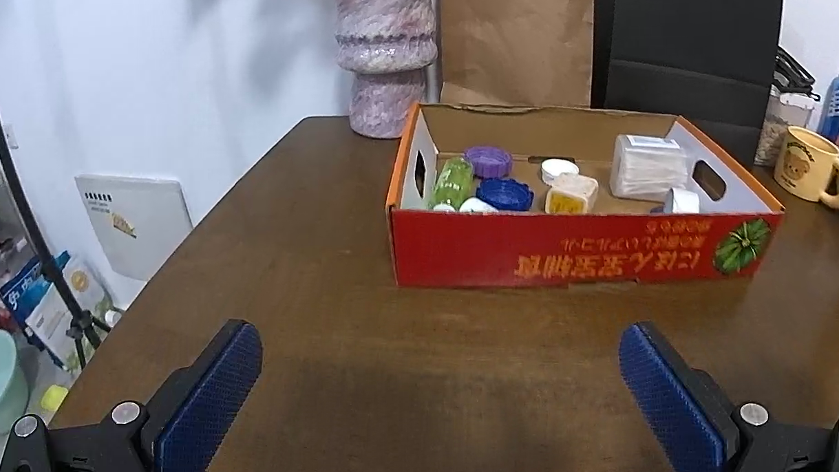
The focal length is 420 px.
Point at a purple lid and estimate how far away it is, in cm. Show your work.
Position in the image: (489, 161)
Opposite edges: (469, 162), (511, 162)
Size in pixels = 511 - 469 = 42 px
Physical size: about 4.5 cm
Depth = focal length * physical size / size in pixels = 420 * 4.5 / 42 = 45.0 cm
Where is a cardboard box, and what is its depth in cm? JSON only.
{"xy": [623, 241], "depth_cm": 28.1}
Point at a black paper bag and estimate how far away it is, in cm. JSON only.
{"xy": [696, 5], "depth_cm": 41.1}
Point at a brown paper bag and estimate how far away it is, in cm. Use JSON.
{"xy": [516, 5], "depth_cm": 49.1}
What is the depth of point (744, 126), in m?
0.467
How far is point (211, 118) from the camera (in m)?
0.686
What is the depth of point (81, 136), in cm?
74.3
